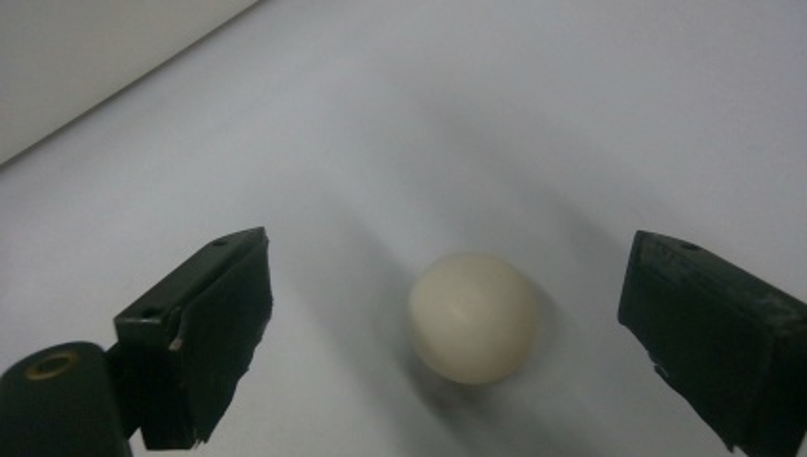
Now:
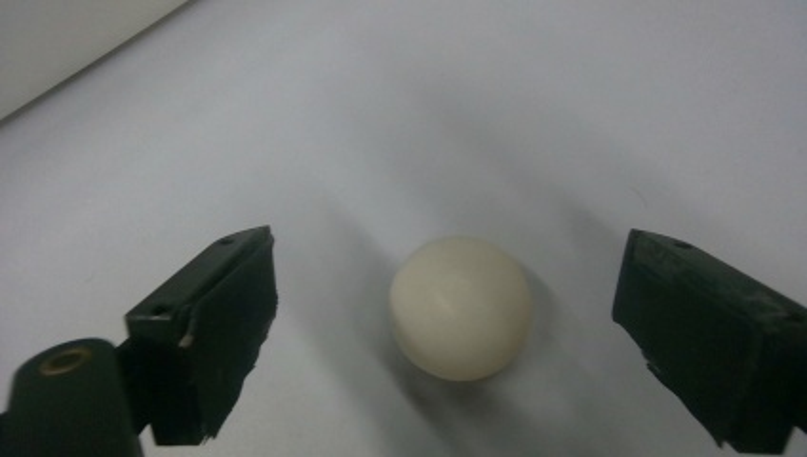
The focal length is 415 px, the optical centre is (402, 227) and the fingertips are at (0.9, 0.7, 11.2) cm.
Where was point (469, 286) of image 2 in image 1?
[480, 297]
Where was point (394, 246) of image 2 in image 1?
[411, 260]
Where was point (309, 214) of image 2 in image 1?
[328, 227]
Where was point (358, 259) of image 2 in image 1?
[376, 272]
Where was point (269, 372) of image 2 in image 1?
[290, 376]
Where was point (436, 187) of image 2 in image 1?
[448, 204]
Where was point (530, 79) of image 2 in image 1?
[532, 98]
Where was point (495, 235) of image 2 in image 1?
[503, 249]
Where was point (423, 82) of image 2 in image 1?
[432, 101]
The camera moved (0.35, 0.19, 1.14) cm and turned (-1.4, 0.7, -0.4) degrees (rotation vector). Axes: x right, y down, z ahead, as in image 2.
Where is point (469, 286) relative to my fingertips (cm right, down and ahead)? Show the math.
In image 1: (480, 297)
Lens distortion: small
Corrected for the turn = (480, 297) rotated by (1.4, -0.7, 0.4) degrees = (474, 287)
Disparity in x = 474 − 469 = 5 px, too small to triangulate
Estimated depth ≈ 10.1 cm
Right of the camera = (x − centre x) × depth ÷ focal length = (469 − 402) × 10.1 ÷ 415 = 1.6 cm
Down from the camera = (y − centre y) × depth ÷ focal length = (286 − 227) × 10.1 ÷ 415 = 1.4 cm
Offset = (right, down, depth) − fingertips = (1.6, 1.4, 10.1) − (0.9, 0.7, 11.2) = (0.7, 0.7, -1.1) cm
Would the fingertips close on that exact spot? yes
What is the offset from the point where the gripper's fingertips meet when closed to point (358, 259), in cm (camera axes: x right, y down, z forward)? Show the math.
In image 1: (376, 272)
Lens distortion: small
Corrected for the turn = (376, 272) rotated by (1.4, -0.7, 0.4) degrees = (371, 262)
Disparity in x = 371 − 358 = 13 px
Pixels from centre = 371 − 402 = -31 px
Depth = (focal length × move right − pixels from centre × move ahead) ÷ disparity = (415 × 0.35 − (-31) × 1.14) ÷ 13 = (145.25 − (-35.34)) ÷ 13 = 180.59 ÷ 13 = 13.9 cm
Right of the camera = (x − centre x) × depth ÷ focal length = (358 − 402) × 13.9 ÷ 415 = -1.5 cm
Down from the camera = (y − centre y) × depth ÷ focal length = (259 − 227) × 13.9 ÷ 415 = 1.1 cm
Offset = (right, down, depth) − fingertips = (-1.5, 1.1, 13.9) − (0.9, 0.7, 11.2) = (-2.4, 0.4, 2.7) cm
Would the fingertips close on that exact spot? no
